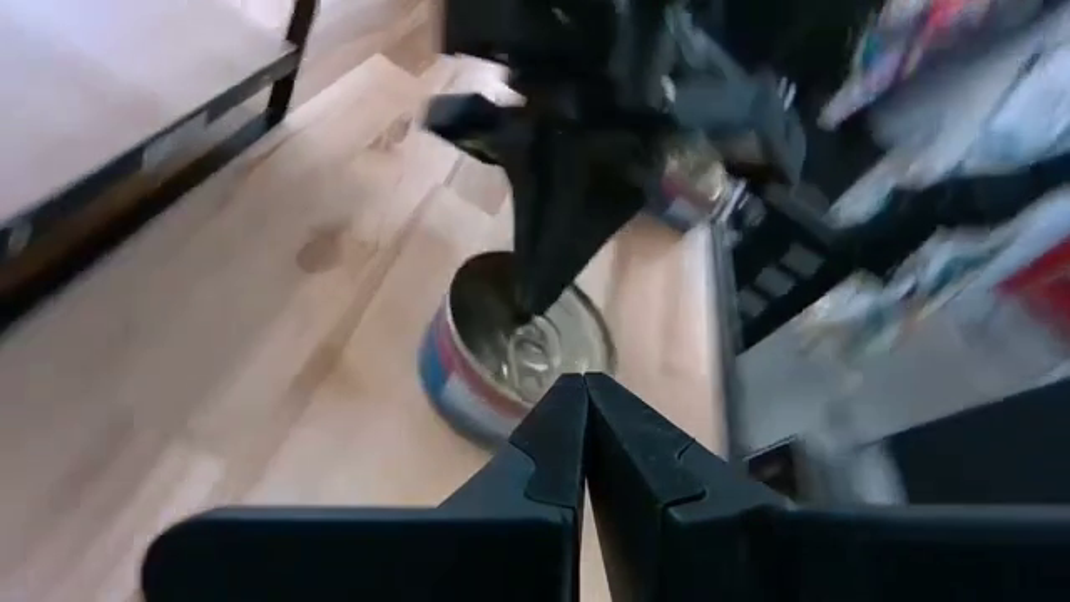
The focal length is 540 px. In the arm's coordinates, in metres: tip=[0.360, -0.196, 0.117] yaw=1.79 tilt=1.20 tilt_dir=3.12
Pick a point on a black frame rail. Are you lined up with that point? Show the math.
Black frame rail: at (27, 228)
Going straight down, the gripper lands at: (382, 578)
Gap right in the picture ≈ -0.135 m
Gap up in the picture ≈ 0.063 m
Picture right, in the arm's axes = (cos(yaw), sin(yaw)) = (cos(1.79), sin(1.79)) = (-0.217, 0.976)
Picture up, in the arm's axes = (-sin(yaw), cos(yaw)) = (-0.976, -0.217)
Move = gap right × picture right + gap up × picture up = -0.135 × (-0.217, 0.976) + 0.063 × (-0.976, -0.217) = (-0.032, -0.145) m
Target = tip + move = (0.360, -0.196) + (-0.032, -0.145) = (0.328, -0.341) m
Length of the move = √((-0.032)² + (-0.145)²) = 0.148 m
Lined up (within 0.02 m)? 0.148 ≥ 0.02, so no
